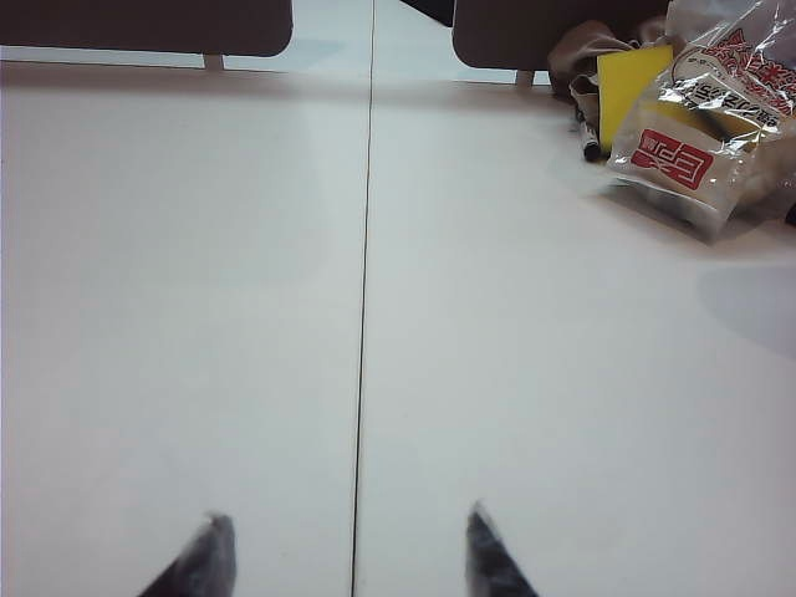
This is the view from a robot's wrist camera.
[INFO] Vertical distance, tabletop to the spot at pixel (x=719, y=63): 10.6 centimetres
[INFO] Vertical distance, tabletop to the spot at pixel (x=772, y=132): 7.6 centimetres
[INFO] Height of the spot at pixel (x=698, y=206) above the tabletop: 2.4 centimetres
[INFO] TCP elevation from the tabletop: 12.3 centimetres
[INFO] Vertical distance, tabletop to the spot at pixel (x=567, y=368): 0.0 centimetres
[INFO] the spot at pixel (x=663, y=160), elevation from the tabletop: 4.4 centimetres
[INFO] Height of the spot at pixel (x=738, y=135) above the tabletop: 7.2 centimetres
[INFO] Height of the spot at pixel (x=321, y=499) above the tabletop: 0.0 centimetres
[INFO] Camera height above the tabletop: 20.9 centimetres
